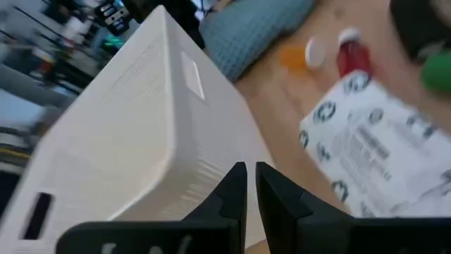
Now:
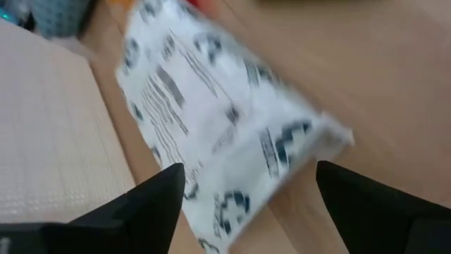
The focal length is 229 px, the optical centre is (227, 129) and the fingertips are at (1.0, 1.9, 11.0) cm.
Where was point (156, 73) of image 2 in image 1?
[356, 130]
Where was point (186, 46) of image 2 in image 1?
[396, 120]
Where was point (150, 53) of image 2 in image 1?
[351, 115]
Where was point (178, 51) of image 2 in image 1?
[386, 122]
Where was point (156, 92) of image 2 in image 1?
[353, 143]
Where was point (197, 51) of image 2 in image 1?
[408, 126]
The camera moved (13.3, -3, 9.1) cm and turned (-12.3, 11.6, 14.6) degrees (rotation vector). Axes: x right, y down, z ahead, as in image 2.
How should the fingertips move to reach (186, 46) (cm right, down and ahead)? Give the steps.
Same point in image 1: (396, 120)
Lens distortion: small
Without the rotation = (396, 120) rotated by (12.3, -11.6, -14.6) degrees = (326, 39)
Parallax in x = 326 - 186 = 140 px
Pixels from centre = 326 - 227 = 99 px
Depth = (focal length · move right - pixels from centre · move ahead) / parallax = (229 · 13.3 - 99 · 9.1) / 140 = (3045.7 - 900.9) / 140 = 2144.8 / 140 = 15.3 cm
Right of the camera = (x - centre x) · depth / focal length = (186 - 227) · 15.3 / 229 = -2.7 cm
Down from the camera = (y - centre y) · depth / focal length = (46 - 129) · 15.3 / 229 = -5.5 cm
Offset = (right, down, depth) - fingertips = (-2.7, -5.5, 15.3) - (1.0, 1.9, 11.0) = (-3.7, -7.4, 4.3) cm
Between the fingers? no
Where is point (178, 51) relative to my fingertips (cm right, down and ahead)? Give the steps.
Same point in image 1: (386, 122)
Lens distortion: small
Without the rotation = (386, 122) rotated by (12.3, -11.6, -14.6) degrees = (318, 43)
Parallax in x = 318 - 178 = 140 px
Pixels from centre = 318 - 227 = 91 px
Depth = (focal length · move right - pixels from centre · move ahead) / parallax = (229 · 13.3 - 91 · 9.1) / 140 = (3045.7 - 828.1) / 140 = 2217.6 / 140 = 15.8 cm
Right of the camera = (x - centre x) · depth / focal length = (178 - 227) · 15.8 / 229 = -3.4 cm
Down from the camera = (y - centre y) · depth / focal length = (51 - 129) · 15.8 / 229 = -5.4 cm
Offset = (right, down, depth) - fingertips = (-3.4, -5.4, 15.8) - (1.0, 1.9, 11.0) = (-4.4, -7.3, 4.8) cm
Between the fingers? no
